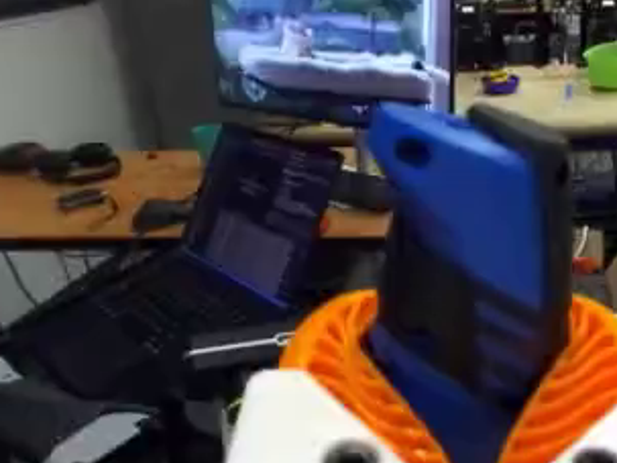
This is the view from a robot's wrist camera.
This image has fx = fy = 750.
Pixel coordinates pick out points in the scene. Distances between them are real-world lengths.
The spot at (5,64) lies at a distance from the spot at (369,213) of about 187 cm.
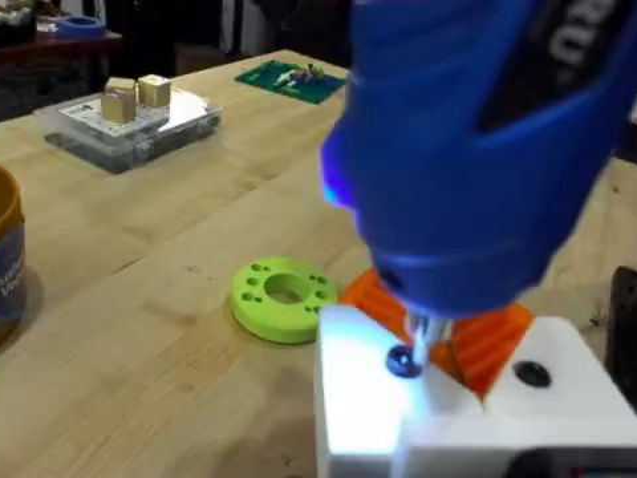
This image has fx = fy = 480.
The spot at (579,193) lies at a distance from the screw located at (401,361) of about 5 cm.
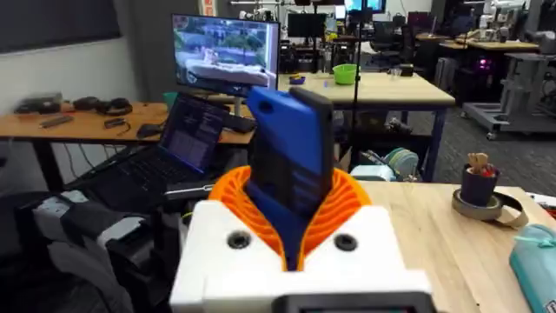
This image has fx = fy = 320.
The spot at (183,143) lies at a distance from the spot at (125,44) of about 268 cm.
